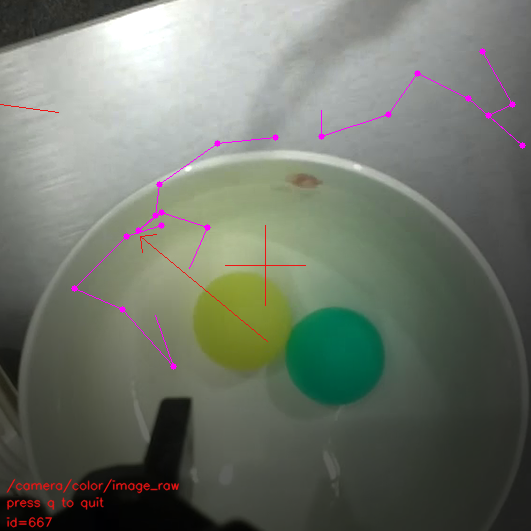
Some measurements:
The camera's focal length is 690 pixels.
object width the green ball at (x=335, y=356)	3.9 cm
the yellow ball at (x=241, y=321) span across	3.9 cm
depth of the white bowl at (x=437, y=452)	27.5 cm
